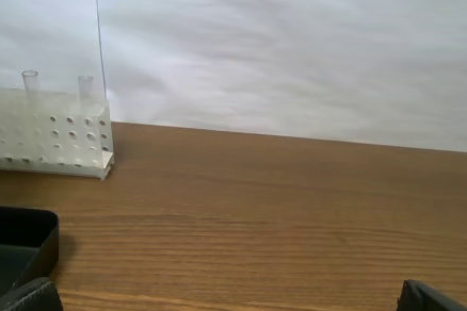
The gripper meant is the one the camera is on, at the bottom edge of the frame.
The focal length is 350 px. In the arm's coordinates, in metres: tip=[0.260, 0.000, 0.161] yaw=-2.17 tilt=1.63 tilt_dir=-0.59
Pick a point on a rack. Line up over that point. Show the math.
Rack: pixel (32, 131)
Going straight down, the gripper lands: below the picture
Offset right in the picture ≈ -0.260 m
Offset up in the picture ≈ 0.320 m
Picture right, in the arm's axes = (cos(yaw), sin(yaw)) = (cos(-2.17), sin(-2.17)) = (-0.564, -0.826)
Picture up, in the arm's axes = (-sin(yaw), cos(yaw)) = (0.826, -0.564)
Move = offset right · picture right + offset up · picture up = -0.260 · (-0.564, -0.826) + 0.320 · (0.826, -0.564) = (0.411, 0.034) m
Goal = tip + move = (0.260, 0.000) + (0.411, 0.034) = (0.671, 0.034) m
Distance to move = √(0.411² + 0.034²) = 0.412 m
Lined up before the move (within 0.02 m)? 0.412 ≥ 0.02, so no
